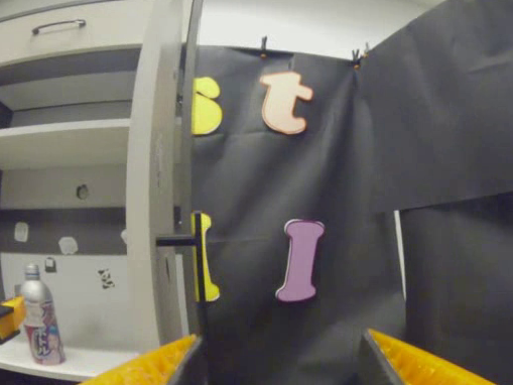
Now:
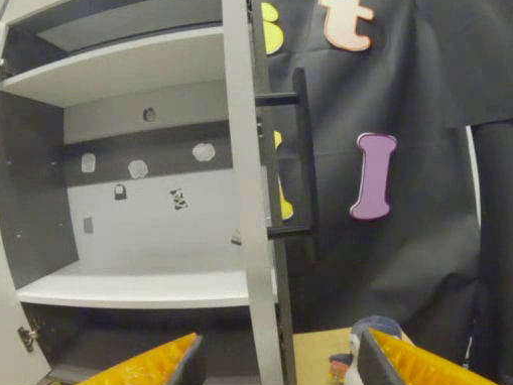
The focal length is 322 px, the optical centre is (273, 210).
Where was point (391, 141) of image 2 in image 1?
[319, 227]
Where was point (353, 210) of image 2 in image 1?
[279, 293]
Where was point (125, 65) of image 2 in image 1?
[61, 144]
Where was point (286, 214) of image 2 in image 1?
[211, 296]
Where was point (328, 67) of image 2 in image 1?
[261, 150]
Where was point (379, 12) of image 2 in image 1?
[318, 92]
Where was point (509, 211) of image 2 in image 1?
[434, 291]
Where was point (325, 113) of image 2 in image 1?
[255, 198]
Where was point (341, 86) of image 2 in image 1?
[273, 170]
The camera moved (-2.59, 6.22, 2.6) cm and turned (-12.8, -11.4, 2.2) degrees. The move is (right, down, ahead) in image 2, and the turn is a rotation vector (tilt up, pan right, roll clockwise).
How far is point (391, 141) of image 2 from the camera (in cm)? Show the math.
In image 1: (319, 227)
Lens distortion: too large to triangulate
Depth by eye: about 93.9 cm
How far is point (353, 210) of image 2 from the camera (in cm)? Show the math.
In image 1: (279, 293)
Lens distortion: too large to triangulate
Depth by eye: about 97.2 cm
